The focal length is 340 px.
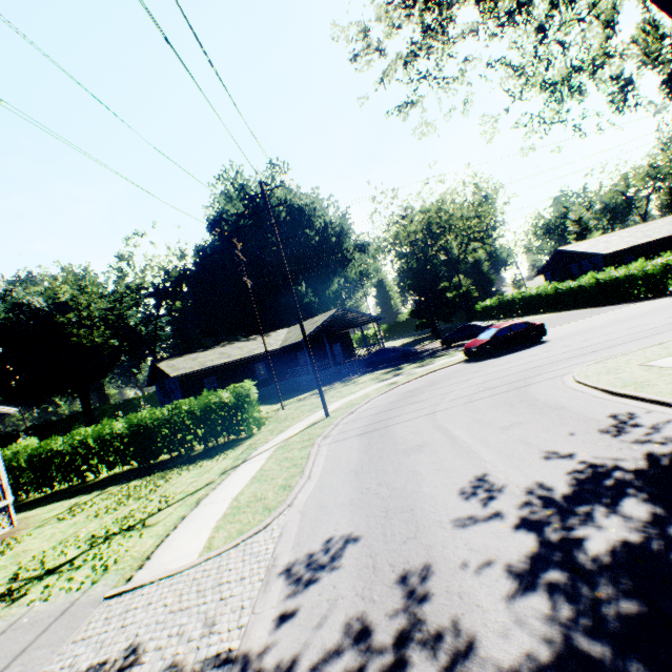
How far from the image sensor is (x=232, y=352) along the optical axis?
108 ft

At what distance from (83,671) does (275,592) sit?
275 centimetres

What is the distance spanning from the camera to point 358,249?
62.8 meters

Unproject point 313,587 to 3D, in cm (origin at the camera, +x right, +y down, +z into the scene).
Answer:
(-34, 379, 507)

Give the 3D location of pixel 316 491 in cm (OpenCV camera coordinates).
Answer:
(-50, 391, 844)

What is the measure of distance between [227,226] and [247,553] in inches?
2013

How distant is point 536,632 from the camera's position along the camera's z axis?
3494 millimetres

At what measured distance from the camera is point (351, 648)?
154 inches

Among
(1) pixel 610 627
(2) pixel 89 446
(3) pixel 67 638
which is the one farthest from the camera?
(2) pixel 89 446

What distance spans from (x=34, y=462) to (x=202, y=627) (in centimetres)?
1857

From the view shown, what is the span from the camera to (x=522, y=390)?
38.8 feet

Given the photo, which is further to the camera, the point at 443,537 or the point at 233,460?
the point at 233,460

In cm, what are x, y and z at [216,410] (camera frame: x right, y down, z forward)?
(-608, 379, 1705)

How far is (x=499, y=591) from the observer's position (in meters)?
4.10

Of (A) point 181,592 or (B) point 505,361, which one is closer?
(A) point 181,592

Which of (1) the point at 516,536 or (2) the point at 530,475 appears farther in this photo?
(2) the point at 530,475

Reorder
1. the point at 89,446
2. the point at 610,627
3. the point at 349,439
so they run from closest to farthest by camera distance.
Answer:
the point at 610,627 → the point at 349,439 → the point at 89,446

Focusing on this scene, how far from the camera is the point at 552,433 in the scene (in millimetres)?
7920

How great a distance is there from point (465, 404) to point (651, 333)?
9794mm

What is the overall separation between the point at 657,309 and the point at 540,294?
832 inches

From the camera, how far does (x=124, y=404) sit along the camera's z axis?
241 ft

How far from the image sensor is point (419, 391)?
16459 mm

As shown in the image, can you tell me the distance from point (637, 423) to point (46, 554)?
15421 mm
